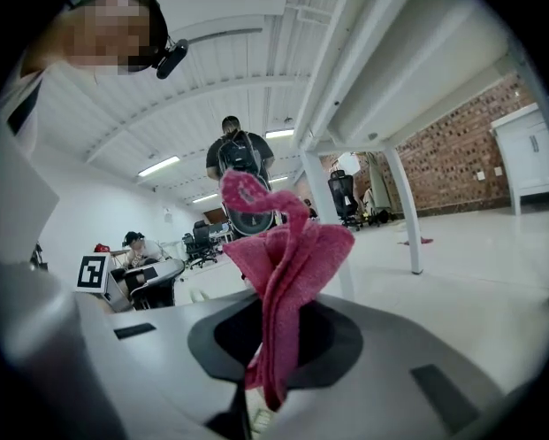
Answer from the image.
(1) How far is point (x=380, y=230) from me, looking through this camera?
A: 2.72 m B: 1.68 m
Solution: B
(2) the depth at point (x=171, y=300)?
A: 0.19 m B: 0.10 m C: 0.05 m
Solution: A
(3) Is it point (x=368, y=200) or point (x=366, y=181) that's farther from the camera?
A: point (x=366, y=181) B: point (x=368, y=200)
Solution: A
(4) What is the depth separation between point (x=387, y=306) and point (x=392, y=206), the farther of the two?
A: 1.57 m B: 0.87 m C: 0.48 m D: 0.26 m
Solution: A
